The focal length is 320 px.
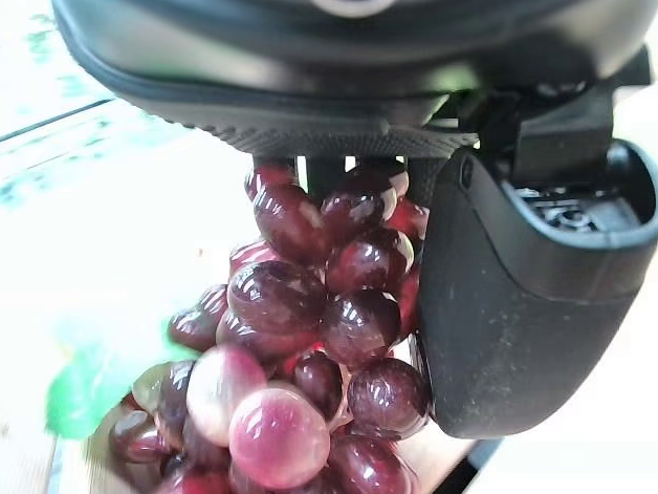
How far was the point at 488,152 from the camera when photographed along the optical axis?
6.0cm

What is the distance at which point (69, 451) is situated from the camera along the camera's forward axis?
0.156 metres

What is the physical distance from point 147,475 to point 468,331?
0.115 m

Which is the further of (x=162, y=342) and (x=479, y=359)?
(x=162, y=342)

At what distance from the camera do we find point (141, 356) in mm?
124

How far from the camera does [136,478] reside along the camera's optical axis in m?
0.108

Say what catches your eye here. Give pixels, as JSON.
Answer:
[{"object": "red grapes", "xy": [308, 344]}]

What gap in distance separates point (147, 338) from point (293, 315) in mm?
81

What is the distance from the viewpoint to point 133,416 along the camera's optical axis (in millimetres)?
113

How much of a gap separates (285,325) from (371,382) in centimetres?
2.7

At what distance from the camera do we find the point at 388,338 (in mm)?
78

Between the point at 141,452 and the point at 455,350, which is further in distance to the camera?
the point at 141,452

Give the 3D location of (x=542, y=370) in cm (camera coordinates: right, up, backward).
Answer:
(4.2, -2.4, -5.9)

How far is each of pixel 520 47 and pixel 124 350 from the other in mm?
164

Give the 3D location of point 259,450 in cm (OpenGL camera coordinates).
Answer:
(-1.6, -4.6, -7.1)

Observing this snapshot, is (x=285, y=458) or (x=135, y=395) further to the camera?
(x=135, y=395)

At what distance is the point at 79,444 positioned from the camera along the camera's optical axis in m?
0.137

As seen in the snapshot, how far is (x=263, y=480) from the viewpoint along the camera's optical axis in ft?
0.242
